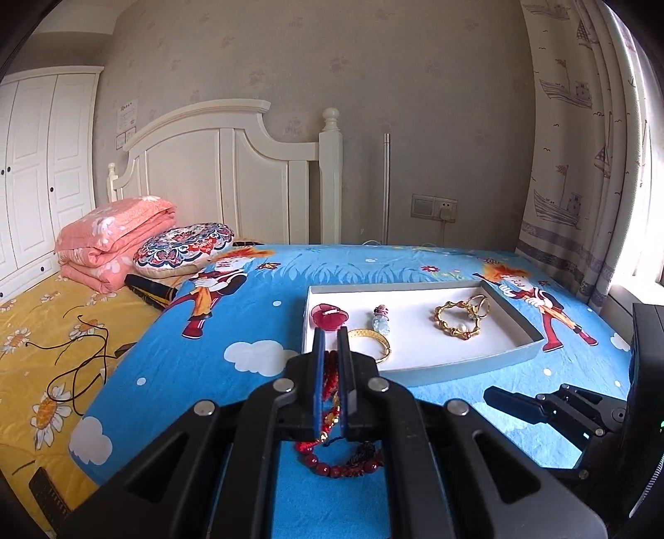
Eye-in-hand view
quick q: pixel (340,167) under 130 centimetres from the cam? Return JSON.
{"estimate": true}
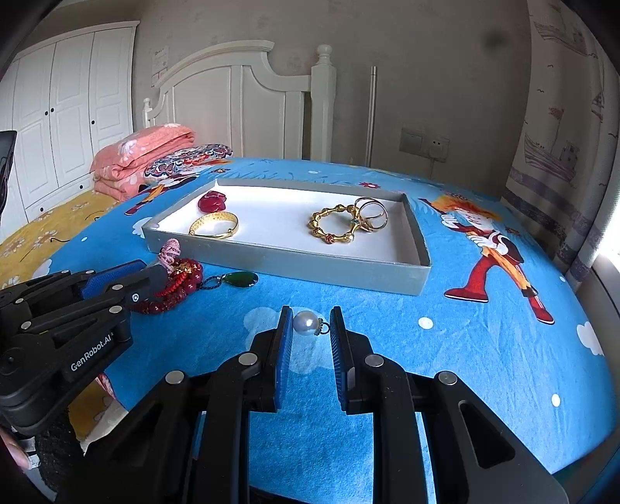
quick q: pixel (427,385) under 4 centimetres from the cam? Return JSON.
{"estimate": false}
